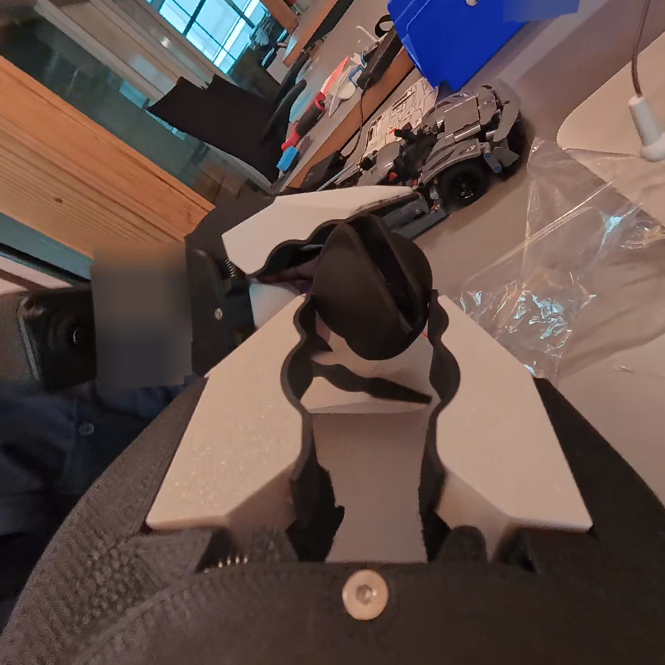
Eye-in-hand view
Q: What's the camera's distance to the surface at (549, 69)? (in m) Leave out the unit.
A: 0.354
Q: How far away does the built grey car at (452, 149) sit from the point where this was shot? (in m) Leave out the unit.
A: 0.329
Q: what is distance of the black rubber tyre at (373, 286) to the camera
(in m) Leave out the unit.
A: 0.129
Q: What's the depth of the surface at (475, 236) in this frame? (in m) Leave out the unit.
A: 0.327
